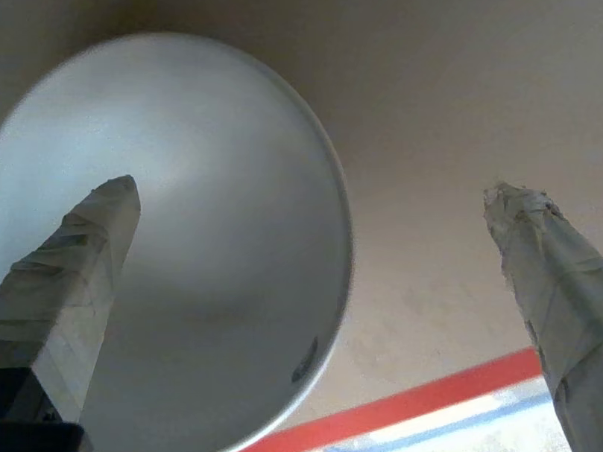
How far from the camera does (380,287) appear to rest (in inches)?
7.02

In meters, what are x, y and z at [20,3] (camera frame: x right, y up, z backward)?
(-0.137, 0.109, -0.224)

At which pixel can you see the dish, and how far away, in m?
(217, 210), 0.169 m

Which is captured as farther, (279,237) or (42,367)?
(279,237)

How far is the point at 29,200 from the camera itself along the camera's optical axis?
155 mm

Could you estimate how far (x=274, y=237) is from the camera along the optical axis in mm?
159

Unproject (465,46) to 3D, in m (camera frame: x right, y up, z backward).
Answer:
(0.060, 0.066, -0.178)

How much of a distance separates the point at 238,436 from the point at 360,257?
0.271 feet

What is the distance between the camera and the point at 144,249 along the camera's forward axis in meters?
0.175

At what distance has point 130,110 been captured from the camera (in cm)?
16.2

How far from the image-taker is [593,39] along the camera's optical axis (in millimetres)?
168

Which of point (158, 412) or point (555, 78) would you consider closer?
point (158, 412)

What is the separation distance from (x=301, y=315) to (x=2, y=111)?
0.610ft

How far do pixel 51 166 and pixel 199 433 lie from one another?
0.102 metres

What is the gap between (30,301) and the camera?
84mm

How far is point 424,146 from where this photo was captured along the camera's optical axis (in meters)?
0.179

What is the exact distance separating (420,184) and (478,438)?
255 mm

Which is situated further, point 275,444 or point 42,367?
point 275,444
